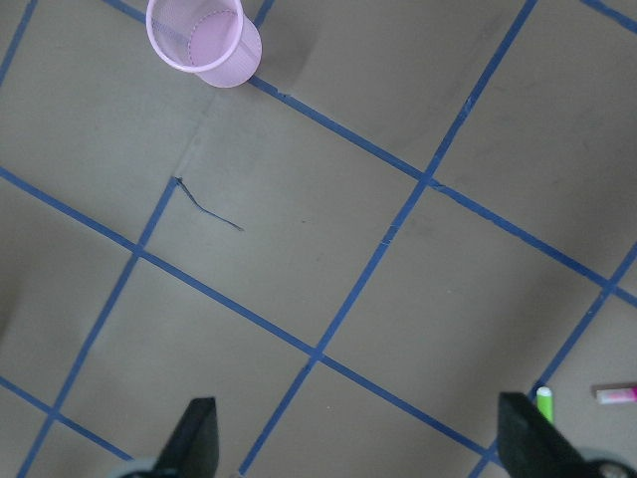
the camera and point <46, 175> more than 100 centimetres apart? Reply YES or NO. NO
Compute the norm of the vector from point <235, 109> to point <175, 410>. 37.2 centimetres
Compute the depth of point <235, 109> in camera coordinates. 52.0 centimetres
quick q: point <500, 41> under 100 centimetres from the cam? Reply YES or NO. YES
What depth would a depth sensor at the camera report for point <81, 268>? 56.0 centimetres
